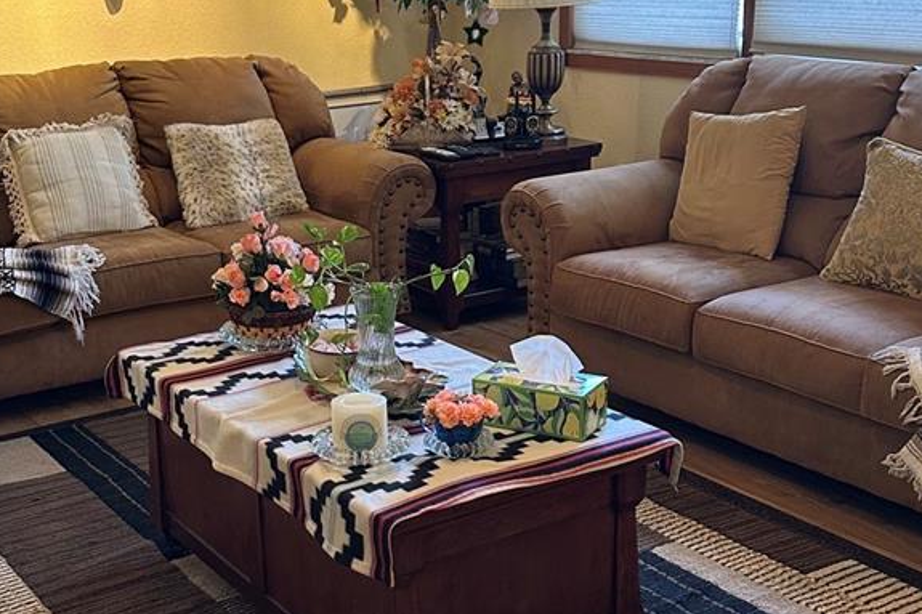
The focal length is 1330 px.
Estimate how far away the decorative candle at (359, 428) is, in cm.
241.6
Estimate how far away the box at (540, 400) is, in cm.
266.9
